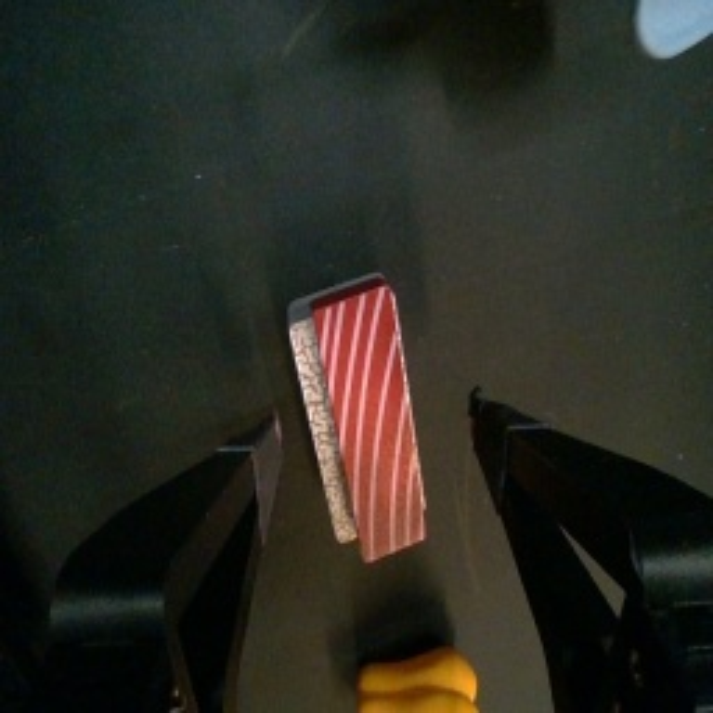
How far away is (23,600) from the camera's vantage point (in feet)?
0.543

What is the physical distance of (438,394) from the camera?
0.589 feet

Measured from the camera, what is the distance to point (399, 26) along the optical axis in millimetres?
142

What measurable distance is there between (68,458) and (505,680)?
225 mm

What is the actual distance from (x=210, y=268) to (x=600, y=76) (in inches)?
5.83

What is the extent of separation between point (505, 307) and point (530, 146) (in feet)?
0.150

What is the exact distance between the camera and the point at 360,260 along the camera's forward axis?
16.0cm

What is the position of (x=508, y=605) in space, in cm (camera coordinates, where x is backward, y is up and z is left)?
(-21.8, -9.3, -7.5)

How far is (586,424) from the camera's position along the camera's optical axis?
0.194 meters

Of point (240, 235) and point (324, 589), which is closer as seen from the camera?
point (240, 235)

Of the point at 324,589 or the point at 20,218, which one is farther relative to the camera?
the point at 324,589

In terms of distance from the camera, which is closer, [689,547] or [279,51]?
[689,547]

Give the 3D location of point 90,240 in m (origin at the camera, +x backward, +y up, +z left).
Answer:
(-0.146, 0.030, 0.090)

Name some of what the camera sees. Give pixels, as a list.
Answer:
- salmon sushi [363, 413]

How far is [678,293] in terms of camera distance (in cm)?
18.3

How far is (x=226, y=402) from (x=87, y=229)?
6.5 cm

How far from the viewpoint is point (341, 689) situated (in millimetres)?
217

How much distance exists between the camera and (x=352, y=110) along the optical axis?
146 millimetres
